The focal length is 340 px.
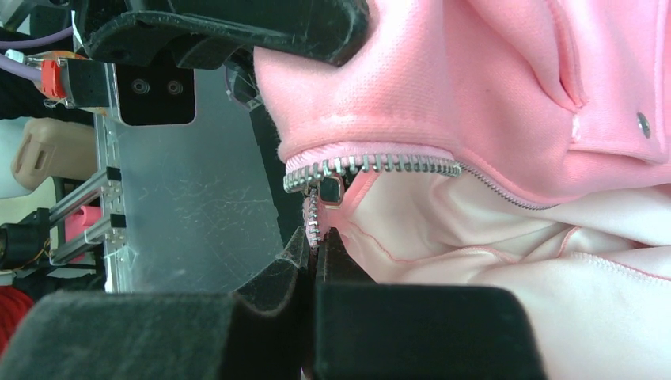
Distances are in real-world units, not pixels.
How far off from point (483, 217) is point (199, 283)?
469mm

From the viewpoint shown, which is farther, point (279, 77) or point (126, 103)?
point (126, 103)

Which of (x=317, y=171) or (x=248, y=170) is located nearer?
(x=317, y=171)

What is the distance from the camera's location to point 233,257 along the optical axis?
555 mm

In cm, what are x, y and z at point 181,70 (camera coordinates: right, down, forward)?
(-8.7, -6.9, 19.1)

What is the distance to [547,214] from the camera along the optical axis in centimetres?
31.9

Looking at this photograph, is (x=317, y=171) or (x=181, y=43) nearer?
(x=317, y=171)

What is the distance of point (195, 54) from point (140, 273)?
0.652 meters

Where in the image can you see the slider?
(331, 188)

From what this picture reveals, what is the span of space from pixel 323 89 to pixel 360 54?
0.012 m

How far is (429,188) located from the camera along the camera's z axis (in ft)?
1.279

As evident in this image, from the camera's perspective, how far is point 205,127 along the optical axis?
24.82 inches

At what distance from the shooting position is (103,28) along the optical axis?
4.76 inches

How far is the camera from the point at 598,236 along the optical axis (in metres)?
0.308

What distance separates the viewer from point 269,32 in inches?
3.39

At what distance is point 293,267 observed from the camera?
9.5cm

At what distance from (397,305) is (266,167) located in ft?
1.724

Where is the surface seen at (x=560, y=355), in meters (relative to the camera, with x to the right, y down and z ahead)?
(0.194, 0.140, 0.293)
